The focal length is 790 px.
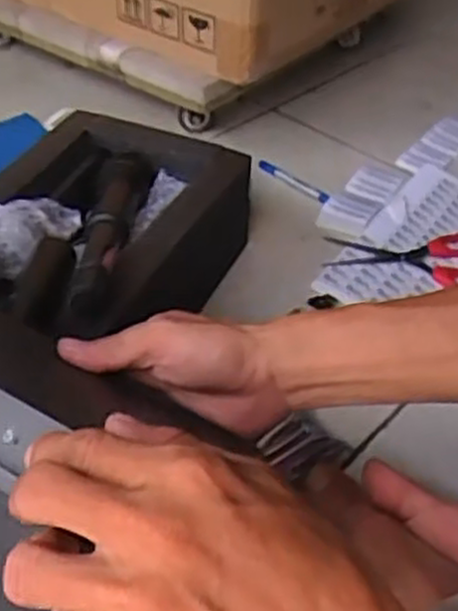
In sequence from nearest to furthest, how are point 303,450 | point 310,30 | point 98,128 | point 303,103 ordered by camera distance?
point 303,450 → point 98,128 → point 310,30 → point 303,103

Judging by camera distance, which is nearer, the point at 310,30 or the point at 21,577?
the point at 21,577

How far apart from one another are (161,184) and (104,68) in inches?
10.70

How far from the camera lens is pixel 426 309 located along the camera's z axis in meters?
0.427

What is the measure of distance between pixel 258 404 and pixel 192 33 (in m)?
0.516

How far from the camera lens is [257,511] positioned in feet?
0.845

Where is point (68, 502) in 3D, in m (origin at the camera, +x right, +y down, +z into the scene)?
(-0.051, 0.062, 0.260)

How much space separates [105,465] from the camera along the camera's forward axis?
0.888 ft

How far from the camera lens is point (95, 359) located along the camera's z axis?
44.4cm

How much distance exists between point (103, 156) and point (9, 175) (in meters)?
0.099

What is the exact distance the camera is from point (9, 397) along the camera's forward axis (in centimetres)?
32.8

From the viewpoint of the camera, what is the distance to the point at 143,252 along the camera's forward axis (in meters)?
0.627

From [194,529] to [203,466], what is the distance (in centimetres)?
1.9

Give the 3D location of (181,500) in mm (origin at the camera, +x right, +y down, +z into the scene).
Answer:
(-15, 59, 251)

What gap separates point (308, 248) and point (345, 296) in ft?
0.250

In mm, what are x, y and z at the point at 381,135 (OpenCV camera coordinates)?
(201, -223, 1013)

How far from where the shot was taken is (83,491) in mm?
261

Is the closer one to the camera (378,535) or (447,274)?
(378,535)

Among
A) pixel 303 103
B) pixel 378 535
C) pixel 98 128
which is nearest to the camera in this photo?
pixel 378 535

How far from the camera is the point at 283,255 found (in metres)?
0.781

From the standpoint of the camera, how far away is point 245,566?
9.80 inches

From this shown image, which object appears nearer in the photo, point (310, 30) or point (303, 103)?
point (310, 30)

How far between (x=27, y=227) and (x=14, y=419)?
0.326 meters
